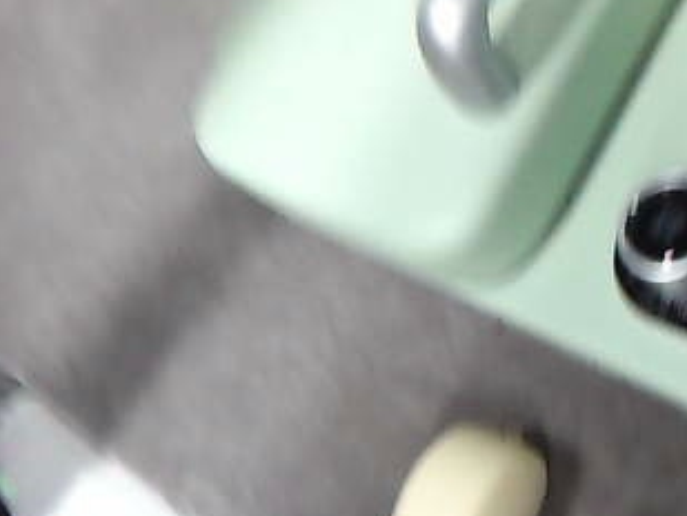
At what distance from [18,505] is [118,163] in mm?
197

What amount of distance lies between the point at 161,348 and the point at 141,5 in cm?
23.5

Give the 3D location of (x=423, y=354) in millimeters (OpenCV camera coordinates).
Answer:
(33, 40, 410)

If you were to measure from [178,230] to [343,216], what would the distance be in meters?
0.21

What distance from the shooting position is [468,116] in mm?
319

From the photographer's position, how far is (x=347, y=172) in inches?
13.69

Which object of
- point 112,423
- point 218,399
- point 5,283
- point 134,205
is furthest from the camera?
point 5,283

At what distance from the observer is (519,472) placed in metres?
0.34

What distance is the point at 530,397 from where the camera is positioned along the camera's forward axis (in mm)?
370

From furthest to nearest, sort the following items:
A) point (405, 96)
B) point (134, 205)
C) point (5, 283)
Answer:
point (5, 283) → point (134, 205) → point (405, 96)

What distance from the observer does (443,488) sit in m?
0.34

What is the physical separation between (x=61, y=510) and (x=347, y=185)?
27.6cm

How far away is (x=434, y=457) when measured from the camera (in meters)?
0.35

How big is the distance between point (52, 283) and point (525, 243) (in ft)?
1.18

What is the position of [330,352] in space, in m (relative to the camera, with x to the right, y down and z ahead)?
(-0.006, 0.042, 0.444)

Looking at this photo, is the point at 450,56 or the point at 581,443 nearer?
the point at 450,56

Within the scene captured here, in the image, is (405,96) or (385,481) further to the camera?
(385,481)

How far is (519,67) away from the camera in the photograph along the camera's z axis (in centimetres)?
30.7

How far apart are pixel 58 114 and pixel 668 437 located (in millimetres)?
459

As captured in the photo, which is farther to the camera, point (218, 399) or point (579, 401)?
point (218, 399)

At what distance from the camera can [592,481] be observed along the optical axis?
342 mm

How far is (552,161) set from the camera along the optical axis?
0.31 meters

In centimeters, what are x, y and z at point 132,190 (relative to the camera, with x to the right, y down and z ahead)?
(-11.6, -3.7, 58.2)
